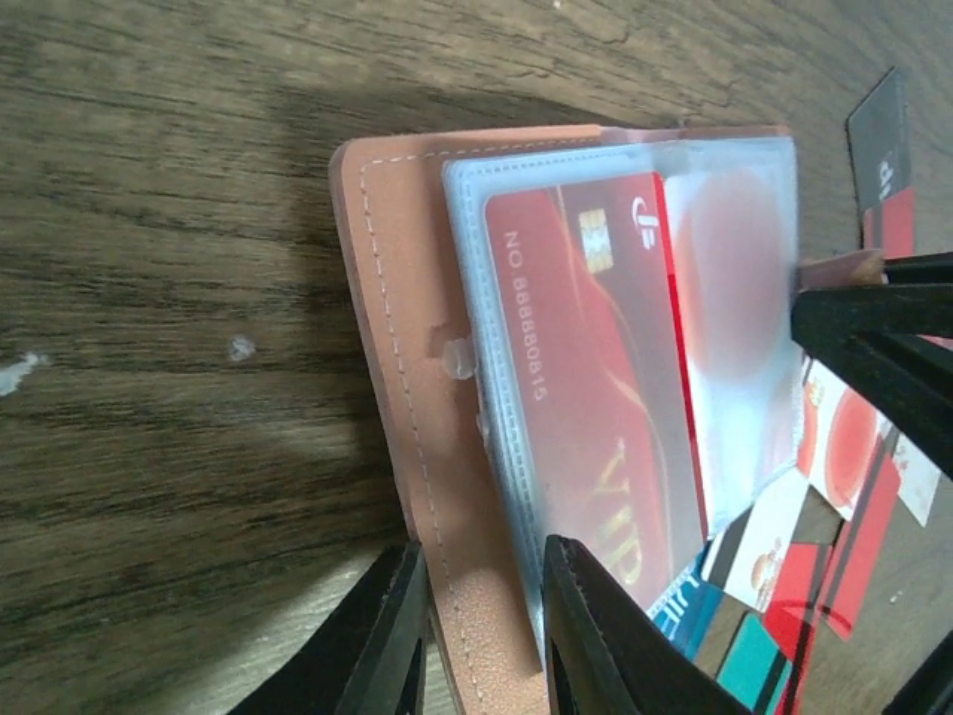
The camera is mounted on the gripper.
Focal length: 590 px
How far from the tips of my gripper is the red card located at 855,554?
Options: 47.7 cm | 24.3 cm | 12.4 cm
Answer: 24.3 cm
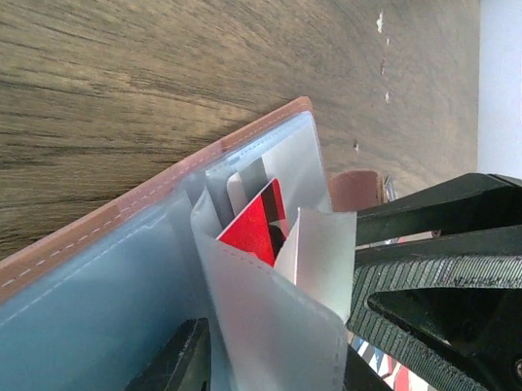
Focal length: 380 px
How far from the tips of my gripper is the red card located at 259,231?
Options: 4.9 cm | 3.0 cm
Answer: 3.0 cm
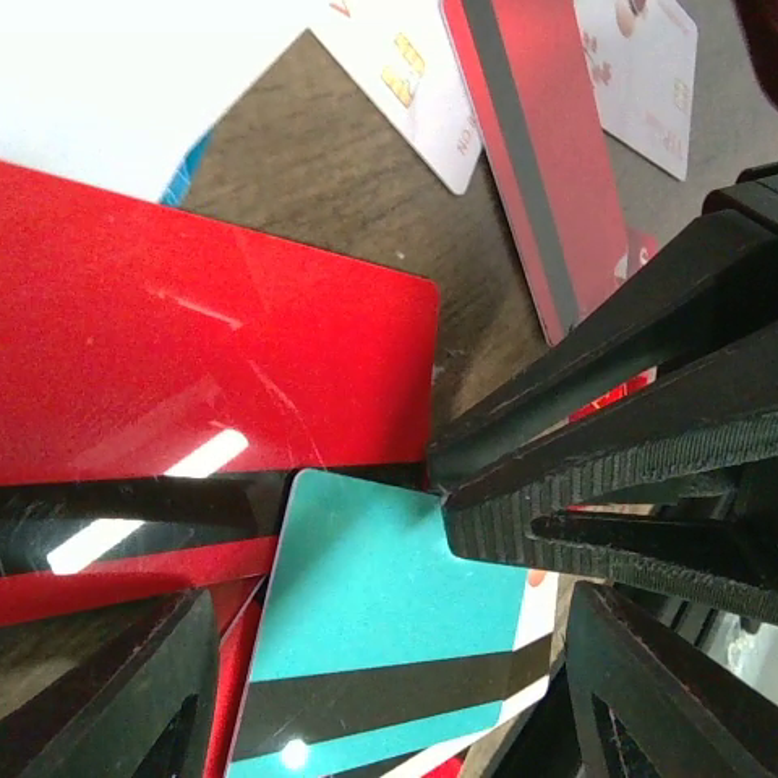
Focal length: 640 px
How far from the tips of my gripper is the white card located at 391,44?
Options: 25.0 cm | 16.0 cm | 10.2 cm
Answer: 10.2 cm
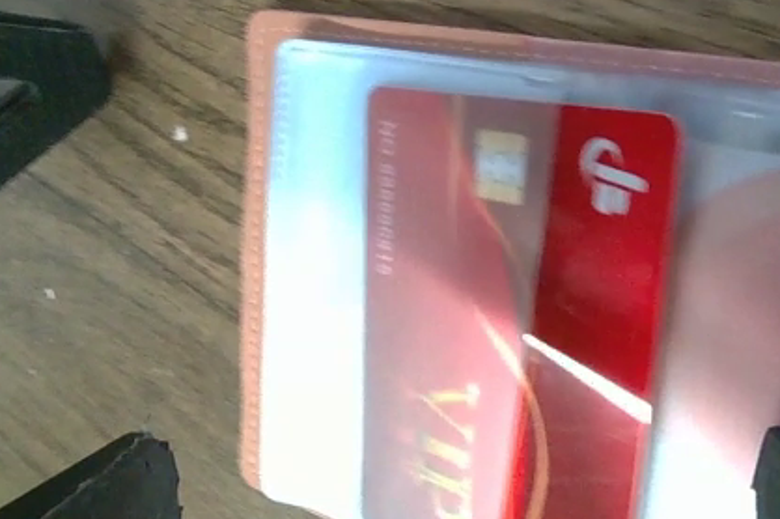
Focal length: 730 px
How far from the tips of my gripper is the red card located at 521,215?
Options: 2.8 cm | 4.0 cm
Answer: 4.0 cm
